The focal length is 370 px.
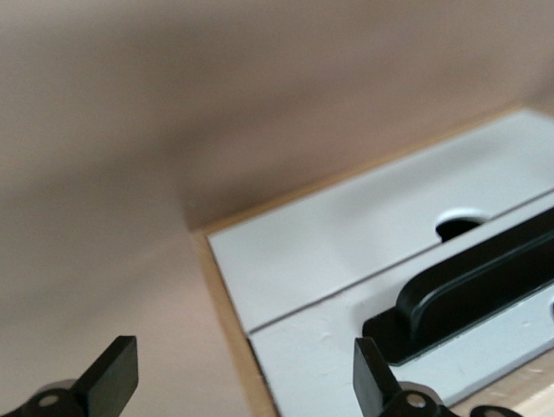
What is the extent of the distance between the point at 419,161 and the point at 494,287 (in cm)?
14.0

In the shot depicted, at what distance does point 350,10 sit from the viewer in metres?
0.262

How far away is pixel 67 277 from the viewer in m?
0.281

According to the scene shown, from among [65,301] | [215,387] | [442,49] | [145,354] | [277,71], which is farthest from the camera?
[215,387]

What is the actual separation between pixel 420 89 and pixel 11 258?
0.351m

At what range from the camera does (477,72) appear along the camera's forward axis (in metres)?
0.340

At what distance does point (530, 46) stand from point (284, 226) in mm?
291

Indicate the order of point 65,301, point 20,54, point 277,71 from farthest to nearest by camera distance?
point 65,301 → point 277,71 → point 20,54

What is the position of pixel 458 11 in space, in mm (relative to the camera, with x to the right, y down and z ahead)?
(147, -160, 298)

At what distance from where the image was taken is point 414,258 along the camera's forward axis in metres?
0.259

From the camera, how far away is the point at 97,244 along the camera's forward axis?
0.909 feet

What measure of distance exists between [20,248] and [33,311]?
6.1 centimetres

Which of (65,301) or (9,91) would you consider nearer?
(9,91)

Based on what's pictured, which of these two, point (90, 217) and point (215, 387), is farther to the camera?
point (215, 387)

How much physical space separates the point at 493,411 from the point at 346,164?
0.836 ft

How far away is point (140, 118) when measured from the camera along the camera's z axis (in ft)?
0.798

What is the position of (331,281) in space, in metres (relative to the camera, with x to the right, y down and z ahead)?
(0.037, 0.050, 0.254)

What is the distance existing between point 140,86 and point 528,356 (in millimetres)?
286

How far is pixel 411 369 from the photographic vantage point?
214 millimetres

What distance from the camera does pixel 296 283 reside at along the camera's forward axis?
25.9cm

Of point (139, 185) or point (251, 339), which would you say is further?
point (139, 185)

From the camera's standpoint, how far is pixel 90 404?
11.3cm

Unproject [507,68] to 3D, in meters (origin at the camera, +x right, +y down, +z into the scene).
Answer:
(0.221, -0.134, 0.352)
